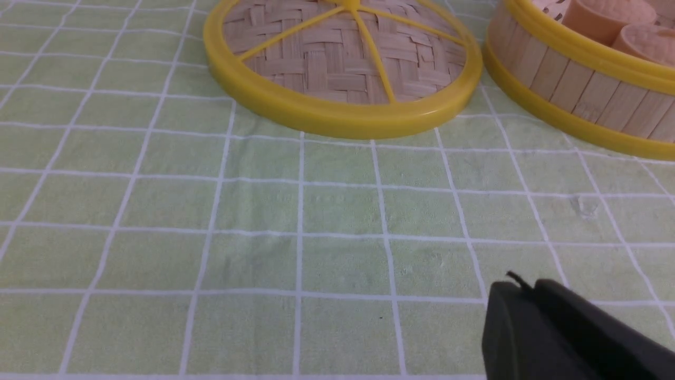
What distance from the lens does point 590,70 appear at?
324 mm

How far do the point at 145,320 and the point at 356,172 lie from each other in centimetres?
14.7

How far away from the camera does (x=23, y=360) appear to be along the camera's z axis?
19.5cm

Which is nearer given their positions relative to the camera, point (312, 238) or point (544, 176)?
point (312, 238)

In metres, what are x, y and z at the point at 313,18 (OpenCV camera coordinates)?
(-0.020, -0.133, 0.359)

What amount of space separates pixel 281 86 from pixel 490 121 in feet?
0.510

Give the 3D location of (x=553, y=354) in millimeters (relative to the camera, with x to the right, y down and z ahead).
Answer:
(39, 29, 86)

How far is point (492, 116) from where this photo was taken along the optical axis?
358 mm

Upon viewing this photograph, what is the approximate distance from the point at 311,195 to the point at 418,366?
0.113m

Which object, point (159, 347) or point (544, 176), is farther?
point (544, 176)

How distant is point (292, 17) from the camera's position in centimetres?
36.1

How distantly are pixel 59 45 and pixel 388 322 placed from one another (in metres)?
0.319

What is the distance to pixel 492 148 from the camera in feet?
1.086

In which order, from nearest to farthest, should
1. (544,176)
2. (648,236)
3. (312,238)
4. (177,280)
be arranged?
1. (177,280)
2. (312,238)
3. (648,236)
4. (544,176)

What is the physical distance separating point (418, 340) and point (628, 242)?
151 mm

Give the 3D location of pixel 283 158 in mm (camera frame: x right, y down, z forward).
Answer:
(-36, -23, 299)

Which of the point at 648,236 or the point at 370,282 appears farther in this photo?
the point at 648,236

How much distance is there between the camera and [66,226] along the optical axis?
9.65 inches

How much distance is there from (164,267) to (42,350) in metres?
0.059

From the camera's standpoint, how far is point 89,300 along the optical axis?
217 millimetres

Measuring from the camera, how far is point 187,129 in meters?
0.307

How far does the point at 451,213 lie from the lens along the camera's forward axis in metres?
0.283

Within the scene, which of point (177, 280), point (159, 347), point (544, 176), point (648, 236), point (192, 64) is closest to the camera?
point (159, 347)
